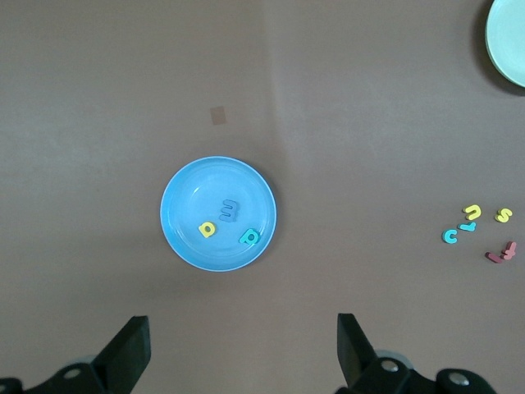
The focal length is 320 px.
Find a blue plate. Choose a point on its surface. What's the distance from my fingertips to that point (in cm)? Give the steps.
Where the fingertips would meet: pixel (245, 320), depth ≈ 16.4 cm
Blue plate: pixel (217, 205), depth ≈ 55.7 cm
Ahead = object depth − fingertip depth = 55.7 − 16.4 = 39.3 cm
Right of the fingertips ≈ -7.2 cm
Down from the fingertips ≈ -5.4 cm
Distance = √(ahead² + right² + down²) = √(39.3² + (-7.2)² + (-5.4)²) = 40.3 cm
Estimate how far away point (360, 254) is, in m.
0.565
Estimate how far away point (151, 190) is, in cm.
56.1
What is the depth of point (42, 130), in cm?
55.4
